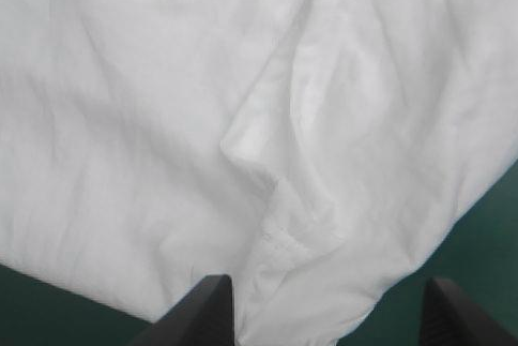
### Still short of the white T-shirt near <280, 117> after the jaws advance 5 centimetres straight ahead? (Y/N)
Y

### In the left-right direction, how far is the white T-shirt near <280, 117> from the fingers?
left: 1.9 centimetres

